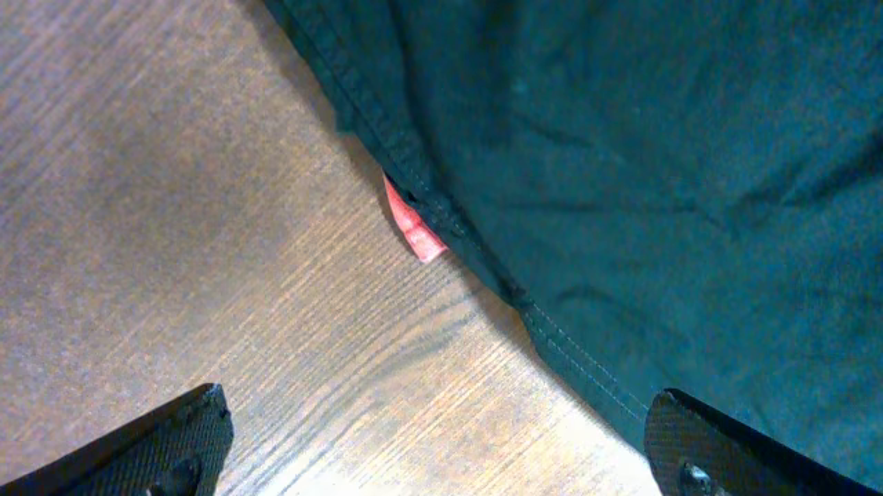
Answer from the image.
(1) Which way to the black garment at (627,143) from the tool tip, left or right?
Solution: Right.
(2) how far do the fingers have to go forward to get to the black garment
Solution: Approximately 5.2in.
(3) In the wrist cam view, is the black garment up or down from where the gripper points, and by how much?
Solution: 1.2in up.
